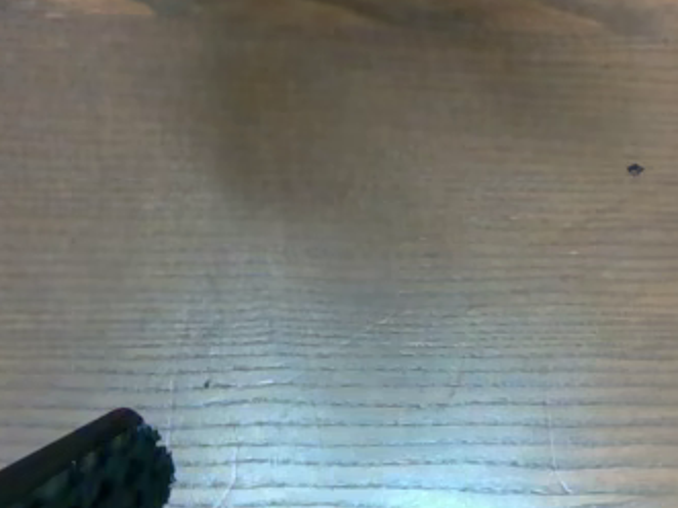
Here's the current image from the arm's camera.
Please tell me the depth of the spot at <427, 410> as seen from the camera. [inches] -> About 9.6 in from the camera.
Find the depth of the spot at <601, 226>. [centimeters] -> About 23.8 cm from the camera.
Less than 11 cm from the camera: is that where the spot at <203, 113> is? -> No
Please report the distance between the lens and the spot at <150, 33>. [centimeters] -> Approximately 23.4 cm.
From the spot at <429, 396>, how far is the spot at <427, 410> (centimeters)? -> approx 0.5 cm
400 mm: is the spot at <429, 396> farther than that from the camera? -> No
